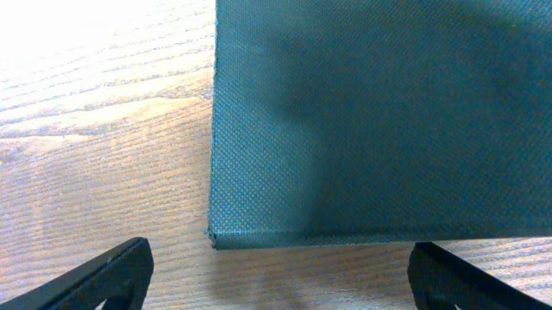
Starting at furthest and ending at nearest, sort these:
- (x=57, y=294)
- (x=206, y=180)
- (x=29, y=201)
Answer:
(x=29, y=201)
(x=206, y=180)
(x=57, y=294)

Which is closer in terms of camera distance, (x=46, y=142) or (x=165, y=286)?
(x=165, y=286)

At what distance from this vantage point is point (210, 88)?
0.596 ft

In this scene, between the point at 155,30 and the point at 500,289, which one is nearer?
the point at 500,289

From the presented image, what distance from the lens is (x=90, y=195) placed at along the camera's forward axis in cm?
17.9

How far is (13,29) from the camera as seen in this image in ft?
0.802

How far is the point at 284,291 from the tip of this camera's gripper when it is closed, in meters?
0.055

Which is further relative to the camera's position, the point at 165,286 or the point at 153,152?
the point at 153,152

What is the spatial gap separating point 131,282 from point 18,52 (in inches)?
10.31

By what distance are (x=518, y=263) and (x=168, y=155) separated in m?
0.187

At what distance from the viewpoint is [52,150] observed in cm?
19.6

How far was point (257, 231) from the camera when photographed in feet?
0.234

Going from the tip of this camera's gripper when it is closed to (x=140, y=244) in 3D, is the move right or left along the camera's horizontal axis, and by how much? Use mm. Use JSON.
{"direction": "left", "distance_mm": 44}

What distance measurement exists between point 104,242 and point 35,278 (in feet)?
0.165

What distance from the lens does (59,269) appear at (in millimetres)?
169

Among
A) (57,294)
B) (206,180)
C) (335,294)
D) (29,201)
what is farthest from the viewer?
(29,201)

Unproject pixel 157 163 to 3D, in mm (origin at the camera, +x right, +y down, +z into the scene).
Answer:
(-75, 5, 175)

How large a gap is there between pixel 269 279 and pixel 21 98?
238 millimetres

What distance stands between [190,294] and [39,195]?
0.130m

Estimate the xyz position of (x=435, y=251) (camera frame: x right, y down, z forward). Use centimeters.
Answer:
(4.6, 2.8, 8.1)

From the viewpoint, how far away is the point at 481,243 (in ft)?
0.415

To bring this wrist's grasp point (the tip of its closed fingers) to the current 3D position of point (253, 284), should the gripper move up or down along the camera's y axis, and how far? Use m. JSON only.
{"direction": "down", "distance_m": 0.032}

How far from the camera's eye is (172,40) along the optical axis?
0.201 meters

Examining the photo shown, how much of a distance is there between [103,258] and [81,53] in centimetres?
20.7

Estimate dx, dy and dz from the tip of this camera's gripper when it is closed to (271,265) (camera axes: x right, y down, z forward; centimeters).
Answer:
(-0.3, 2.3, 4.8)

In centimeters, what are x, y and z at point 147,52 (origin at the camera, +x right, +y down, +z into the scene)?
(-9.5, -7.5, 20.3)

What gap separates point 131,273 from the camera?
8.5cm
